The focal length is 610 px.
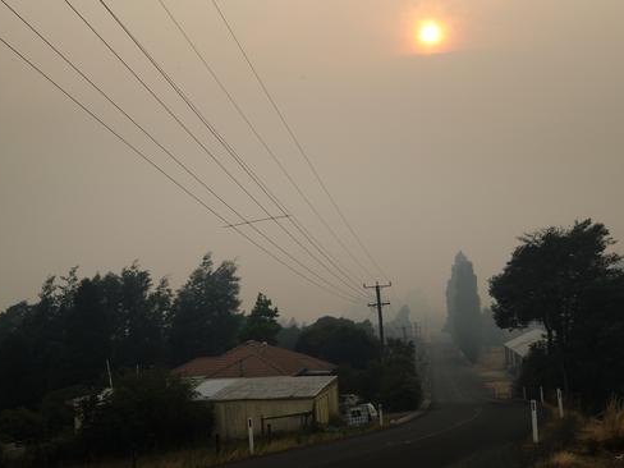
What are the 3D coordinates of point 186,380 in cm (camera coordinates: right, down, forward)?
(-610, 711, 3006)

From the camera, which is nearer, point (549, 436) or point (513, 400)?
point (549, 436)

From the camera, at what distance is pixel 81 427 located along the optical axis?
26.6 metres

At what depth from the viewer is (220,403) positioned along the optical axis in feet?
103

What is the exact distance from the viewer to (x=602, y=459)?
1211cm

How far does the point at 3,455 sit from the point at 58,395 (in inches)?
1256

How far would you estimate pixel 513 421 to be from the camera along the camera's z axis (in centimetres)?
2919

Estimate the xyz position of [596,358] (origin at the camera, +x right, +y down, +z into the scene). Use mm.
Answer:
(23482, 10291, 49834)

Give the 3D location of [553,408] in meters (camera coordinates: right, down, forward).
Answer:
(13.68, 9.90, 34.35)

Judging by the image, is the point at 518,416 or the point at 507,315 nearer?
the point at 518,416

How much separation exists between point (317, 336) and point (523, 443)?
62.1 meters

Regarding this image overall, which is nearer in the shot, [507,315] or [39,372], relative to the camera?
[507,315]

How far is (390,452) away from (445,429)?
950 centimetres

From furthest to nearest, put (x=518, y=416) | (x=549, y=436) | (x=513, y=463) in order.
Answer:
(x=518, y=416) > (x=549, y=436) > (x=513, y=463)

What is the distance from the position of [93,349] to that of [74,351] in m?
2.17

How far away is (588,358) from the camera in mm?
50289

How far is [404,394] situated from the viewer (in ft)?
171

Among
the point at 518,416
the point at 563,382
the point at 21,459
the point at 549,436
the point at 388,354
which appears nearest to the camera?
the point at 549,436

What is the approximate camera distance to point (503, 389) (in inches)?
2927

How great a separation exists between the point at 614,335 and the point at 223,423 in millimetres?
32838

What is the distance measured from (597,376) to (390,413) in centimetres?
1740

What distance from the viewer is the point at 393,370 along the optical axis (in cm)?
5700

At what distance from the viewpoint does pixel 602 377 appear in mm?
48862
